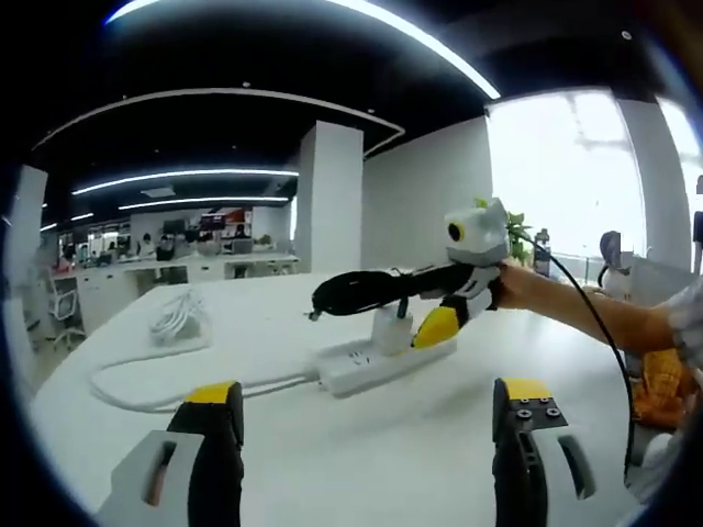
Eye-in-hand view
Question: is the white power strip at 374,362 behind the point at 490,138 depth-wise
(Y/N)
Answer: N

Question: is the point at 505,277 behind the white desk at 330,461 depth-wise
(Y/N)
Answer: Y

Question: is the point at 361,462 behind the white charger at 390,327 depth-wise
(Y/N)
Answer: N

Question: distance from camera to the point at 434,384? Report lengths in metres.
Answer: 0.234 metres from the camera.

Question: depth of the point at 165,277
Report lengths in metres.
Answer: Its depth is about 2.182 metres.

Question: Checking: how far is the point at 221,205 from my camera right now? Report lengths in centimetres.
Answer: 433.9 centimetres, roughly.

